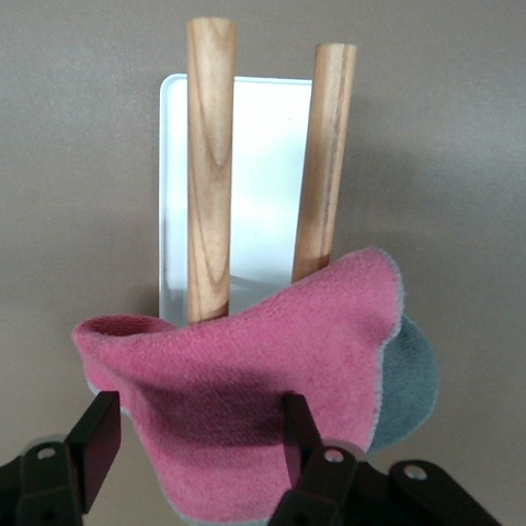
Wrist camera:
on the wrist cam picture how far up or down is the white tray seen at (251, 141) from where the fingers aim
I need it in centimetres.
Up by 13.0cm
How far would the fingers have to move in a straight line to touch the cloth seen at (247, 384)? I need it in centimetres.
3.2cm
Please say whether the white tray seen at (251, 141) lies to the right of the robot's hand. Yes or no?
Yes
